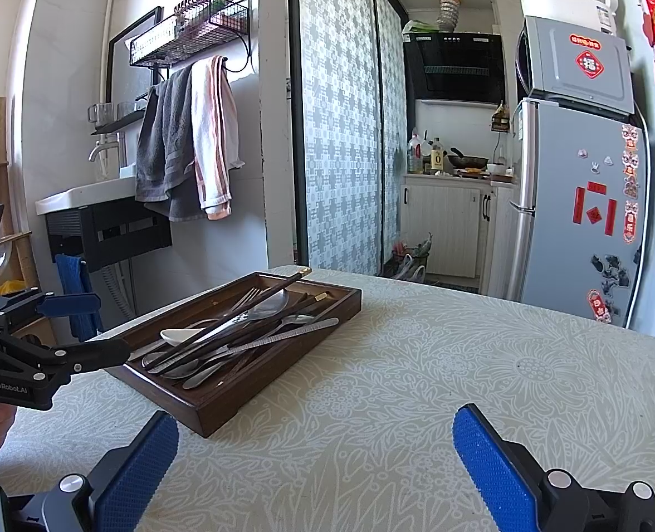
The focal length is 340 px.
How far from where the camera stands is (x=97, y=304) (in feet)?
0.839

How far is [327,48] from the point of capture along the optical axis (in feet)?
3.825

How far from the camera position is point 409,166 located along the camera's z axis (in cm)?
224.6

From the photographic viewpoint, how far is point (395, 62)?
6.460 ft

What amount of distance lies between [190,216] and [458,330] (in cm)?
71.4

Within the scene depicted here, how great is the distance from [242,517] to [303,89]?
1.163 metres

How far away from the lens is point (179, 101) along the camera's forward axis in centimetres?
71.2

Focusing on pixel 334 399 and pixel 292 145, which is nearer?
pixel 334 399

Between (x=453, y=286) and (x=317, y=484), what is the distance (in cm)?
214.5

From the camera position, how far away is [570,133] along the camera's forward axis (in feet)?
2.235

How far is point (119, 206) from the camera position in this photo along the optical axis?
866 mm

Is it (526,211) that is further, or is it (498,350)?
(526,211)

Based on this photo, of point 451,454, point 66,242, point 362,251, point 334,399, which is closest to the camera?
point 451,454

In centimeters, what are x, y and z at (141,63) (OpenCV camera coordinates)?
(-54.0, -63.3, 78.4)

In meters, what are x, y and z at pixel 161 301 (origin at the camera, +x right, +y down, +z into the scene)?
(-0.623, 0.119, 1.172)

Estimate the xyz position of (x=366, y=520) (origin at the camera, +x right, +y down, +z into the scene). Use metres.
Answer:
(0.024, 0.141, 0.152)

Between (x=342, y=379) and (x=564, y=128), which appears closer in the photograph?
(x=342, y=379)

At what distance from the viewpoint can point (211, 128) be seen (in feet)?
2.332

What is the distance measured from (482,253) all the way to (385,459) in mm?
2138

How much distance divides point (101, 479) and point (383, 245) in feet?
6.597

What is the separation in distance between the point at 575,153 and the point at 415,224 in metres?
1.532

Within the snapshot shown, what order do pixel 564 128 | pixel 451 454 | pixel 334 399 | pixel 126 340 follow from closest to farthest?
pixel 451 454 < pixel 334 399 < pixel 126 340 < pixel 564 128

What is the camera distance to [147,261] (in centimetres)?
113.9
